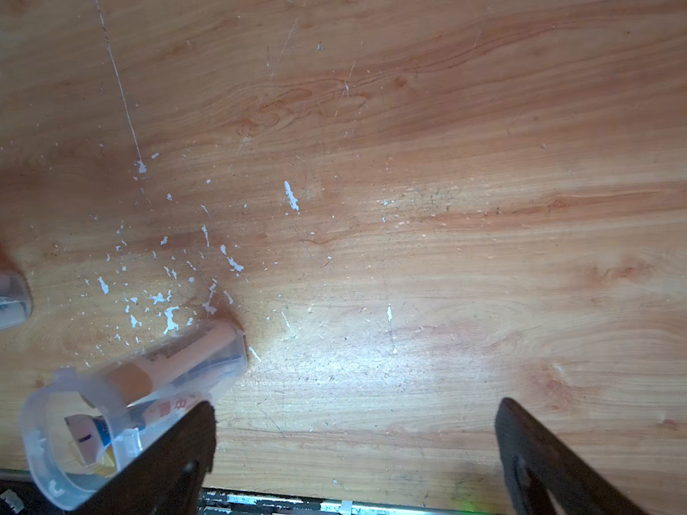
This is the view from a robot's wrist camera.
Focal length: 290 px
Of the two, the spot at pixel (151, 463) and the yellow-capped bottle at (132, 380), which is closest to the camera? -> The spot at pixel (151, 463) is closer.
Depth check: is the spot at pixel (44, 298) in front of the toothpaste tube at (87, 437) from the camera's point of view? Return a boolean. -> False
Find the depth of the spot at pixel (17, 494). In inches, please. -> 16.7 inches from the camera.
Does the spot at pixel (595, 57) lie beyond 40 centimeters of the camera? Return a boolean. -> False
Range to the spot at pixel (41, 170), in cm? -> The depth is 35.4 centimeters.
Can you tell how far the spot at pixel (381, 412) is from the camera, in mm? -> 280 millimeters.
